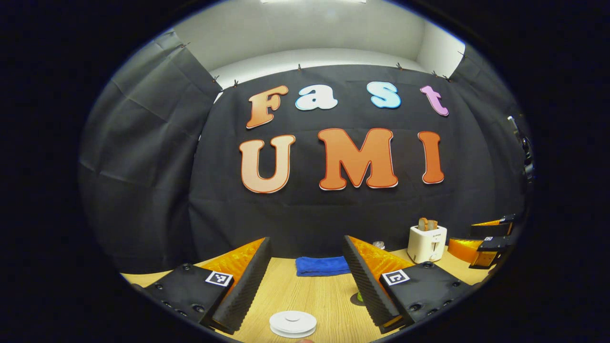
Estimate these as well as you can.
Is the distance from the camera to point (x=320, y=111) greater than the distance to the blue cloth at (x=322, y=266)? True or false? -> True
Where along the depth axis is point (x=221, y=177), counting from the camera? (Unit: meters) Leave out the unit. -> 0.741
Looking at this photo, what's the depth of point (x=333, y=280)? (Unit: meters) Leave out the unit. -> 0.423
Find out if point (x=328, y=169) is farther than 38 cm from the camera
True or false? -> True
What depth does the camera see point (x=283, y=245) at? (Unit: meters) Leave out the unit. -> 0.674
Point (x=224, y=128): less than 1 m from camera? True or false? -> True
